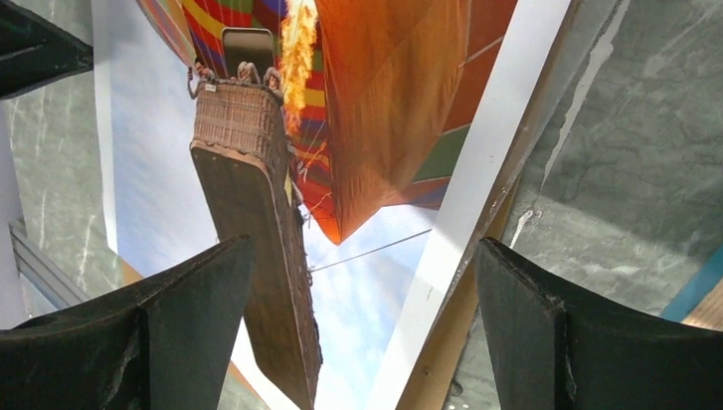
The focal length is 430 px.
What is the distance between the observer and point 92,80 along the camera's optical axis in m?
0.334

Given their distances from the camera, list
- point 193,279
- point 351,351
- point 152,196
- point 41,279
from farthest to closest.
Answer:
point 41,279, point 152,196, point 351,351, point 193,279

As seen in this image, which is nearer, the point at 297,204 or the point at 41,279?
the point at 297,204

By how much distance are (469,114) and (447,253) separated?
0.205ft

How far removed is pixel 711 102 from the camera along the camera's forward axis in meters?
0.129

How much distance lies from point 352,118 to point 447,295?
93 millimetres

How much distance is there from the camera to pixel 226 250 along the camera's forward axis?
128mm

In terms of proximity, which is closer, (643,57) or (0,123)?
(643,57)

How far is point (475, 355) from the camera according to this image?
213mm

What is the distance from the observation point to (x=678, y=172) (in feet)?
0.460

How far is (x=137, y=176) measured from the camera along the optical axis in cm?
33.7

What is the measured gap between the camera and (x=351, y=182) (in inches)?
8.16

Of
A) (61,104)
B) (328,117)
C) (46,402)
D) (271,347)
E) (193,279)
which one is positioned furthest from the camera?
(61,104)

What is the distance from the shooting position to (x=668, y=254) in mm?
150

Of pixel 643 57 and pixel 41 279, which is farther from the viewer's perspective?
pixel 41 279

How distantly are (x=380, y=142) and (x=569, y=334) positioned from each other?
0.425 feet

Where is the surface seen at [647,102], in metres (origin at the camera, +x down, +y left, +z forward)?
(-0.035, -0.096, 0.139)

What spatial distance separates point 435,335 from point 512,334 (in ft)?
0.389

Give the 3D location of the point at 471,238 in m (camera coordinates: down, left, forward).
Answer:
(0.014, -0.048, 0.184)

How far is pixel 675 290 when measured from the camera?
0.152 metres

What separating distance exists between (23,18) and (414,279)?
0.915 ft

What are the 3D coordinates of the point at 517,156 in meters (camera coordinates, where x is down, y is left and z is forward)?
(-0.019, -0.062, 0.168)

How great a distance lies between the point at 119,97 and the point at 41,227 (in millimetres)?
284
